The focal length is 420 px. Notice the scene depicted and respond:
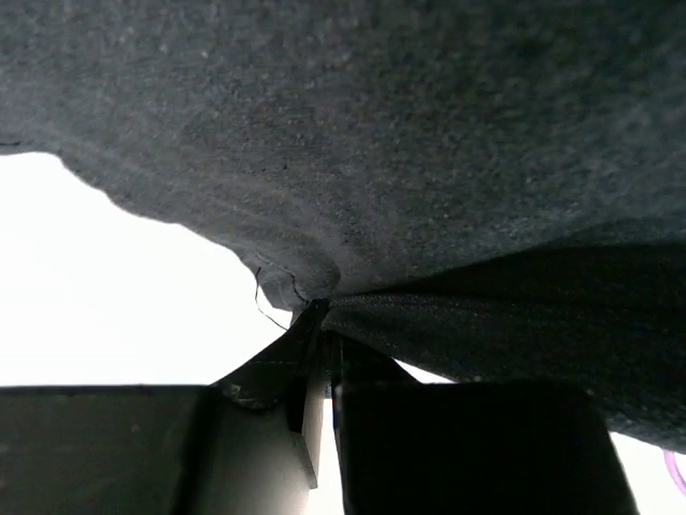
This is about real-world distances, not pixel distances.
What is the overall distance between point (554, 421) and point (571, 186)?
0.186ft

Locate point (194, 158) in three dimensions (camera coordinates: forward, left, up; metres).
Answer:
(0.110, 0.040, 0.028)

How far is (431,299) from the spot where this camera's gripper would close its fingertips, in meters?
0.05

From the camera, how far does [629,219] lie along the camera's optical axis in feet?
0.26

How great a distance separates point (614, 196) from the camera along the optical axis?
7.5cm

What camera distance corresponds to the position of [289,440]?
0.234ft

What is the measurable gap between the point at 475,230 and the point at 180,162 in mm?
80

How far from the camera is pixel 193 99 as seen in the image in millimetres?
91

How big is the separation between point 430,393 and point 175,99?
0.09m

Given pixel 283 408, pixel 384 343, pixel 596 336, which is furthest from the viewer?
pixel 384 343

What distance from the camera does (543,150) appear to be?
2.81 inches

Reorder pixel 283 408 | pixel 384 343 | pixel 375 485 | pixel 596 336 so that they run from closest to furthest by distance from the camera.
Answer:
pixel 375 485, pixel 283 408, pixel 596 336, pixel 384 343

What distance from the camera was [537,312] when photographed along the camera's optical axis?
9.9cm

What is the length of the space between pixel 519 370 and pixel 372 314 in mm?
42

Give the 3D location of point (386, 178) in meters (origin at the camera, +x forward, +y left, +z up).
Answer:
(0.092, -0.009, 0.019)

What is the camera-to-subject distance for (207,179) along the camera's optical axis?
118 mm

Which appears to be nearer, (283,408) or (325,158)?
(283,408)

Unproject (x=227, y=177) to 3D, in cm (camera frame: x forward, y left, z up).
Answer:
(11.4, 3.2, 2.3)

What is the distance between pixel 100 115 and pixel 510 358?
0.399 ft

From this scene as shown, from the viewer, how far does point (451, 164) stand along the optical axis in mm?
82

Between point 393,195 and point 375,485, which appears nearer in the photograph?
point 375,485

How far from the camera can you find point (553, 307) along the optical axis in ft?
0.32

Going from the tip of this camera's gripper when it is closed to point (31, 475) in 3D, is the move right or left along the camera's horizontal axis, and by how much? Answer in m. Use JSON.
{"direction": "left", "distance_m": 0.017}

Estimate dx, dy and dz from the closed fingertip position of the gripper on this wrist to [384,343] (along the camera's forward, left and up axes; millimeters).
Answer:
(-35, -16, -6)

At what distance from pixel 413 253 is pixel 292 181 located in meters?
0.04

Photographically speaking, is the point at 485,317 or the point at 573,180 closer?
the point at 573,180
